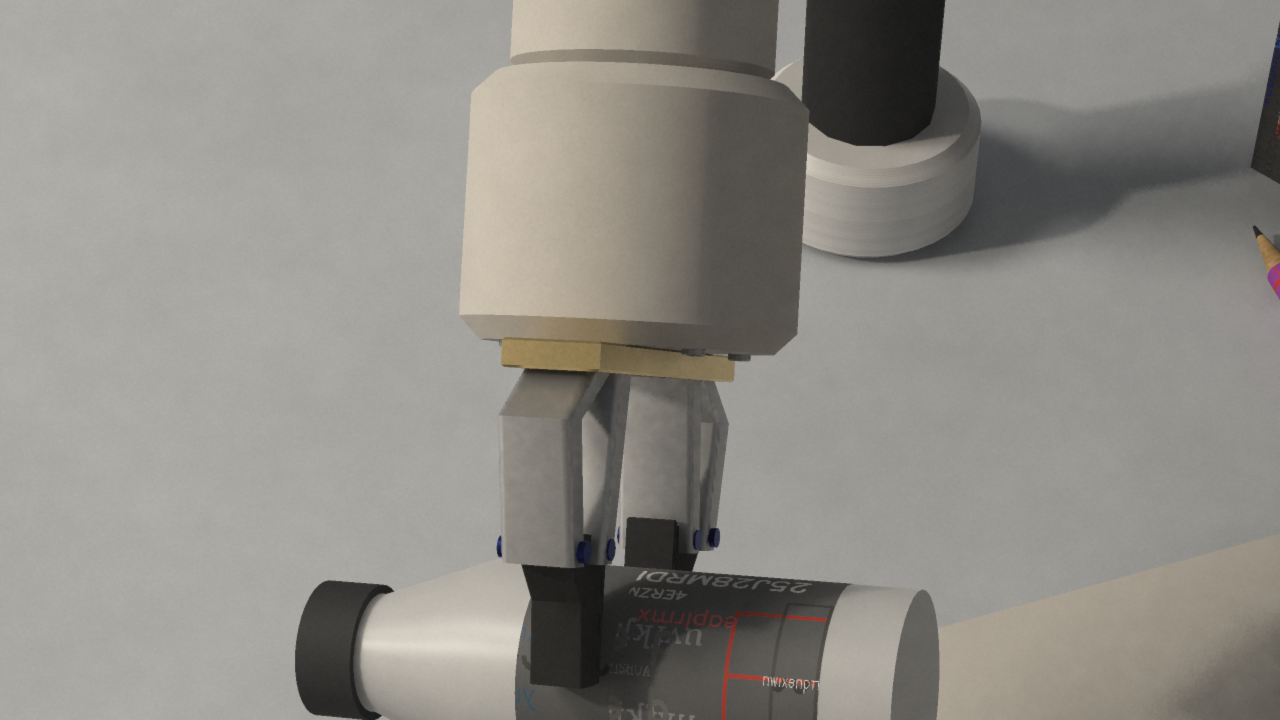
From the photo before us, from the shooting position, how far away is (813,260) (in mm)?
825

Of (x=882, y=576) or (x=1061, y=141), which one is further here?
(x=1061, y=141)

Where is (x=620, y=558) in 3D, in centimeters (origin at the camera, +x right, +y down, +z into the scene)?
(-0.5, 5.4, 73.4)

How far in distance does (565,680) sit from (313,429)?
24.3 cm

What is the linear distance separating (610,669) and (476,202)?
0.332ft

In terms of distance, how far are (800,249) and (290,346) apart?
0.865 feet

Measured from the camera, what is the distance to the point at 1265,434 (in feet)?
2.524

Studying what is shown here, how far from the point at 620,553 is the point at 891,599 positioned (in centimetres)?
19.4

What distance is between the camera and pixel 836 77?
79.6 cm

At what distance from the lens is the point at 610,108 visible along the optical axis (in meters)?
0.544

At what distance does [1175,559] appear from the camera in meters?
0.734

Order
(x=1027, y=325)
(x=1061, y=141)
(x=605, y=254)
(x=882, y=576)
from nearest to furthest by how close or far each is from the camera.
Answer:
(x=605, y=254)
(x=882, y=576)
(x=1027, y=325)
(x=1061, y=141)

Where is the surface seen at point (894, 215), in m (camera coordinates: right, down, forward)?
(0.076, -0.043, 0.810)

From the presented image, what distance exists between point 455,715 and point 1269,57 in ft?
1.481

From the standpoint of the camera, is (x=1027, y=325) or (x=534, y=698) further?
(x=1027, y=325)

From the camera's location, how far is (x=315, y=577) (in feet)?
2.393

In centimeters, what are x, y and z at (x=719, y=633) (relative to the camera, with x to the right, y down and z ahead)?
(1.6, 5.6, 55.0)

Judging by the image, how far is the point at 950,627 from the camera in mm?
715

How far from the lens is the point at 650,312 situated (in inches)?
21.38

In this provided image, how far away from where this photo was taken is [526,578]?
0.542 m

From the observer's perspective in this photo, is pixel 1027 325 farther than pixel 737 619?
Yes

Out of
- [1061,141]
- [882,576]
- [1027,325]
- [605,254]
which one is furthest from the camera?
[1061,141]

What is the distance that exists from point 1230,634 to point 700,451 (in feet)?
0.614
